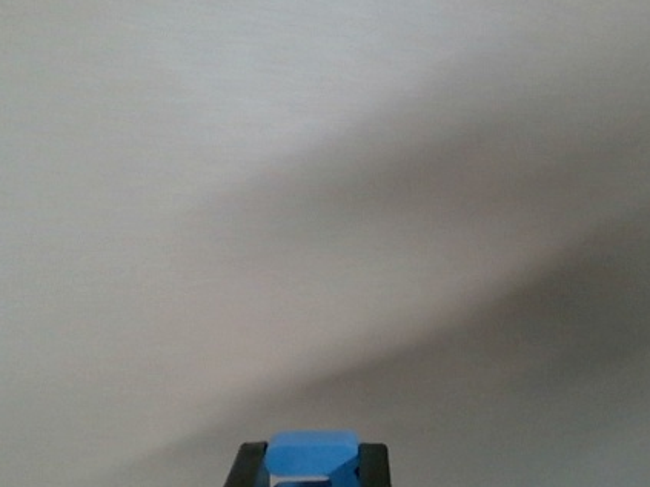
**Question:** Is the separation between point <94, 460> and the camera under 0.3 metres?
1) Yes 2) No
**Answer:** 1

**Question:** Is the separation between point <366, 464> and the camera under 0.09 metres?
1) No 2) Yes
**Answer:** 1

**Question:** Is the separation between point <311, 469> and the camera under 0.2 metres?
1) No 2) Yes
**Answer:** 2

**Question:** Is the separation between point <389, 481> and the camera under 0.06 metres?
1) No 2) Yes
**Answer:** 1

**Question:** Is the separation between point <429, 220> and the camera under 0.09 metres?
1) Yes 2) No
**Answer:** 2

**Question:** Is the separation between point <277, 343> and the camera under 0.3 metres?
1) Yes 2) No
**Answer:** 1

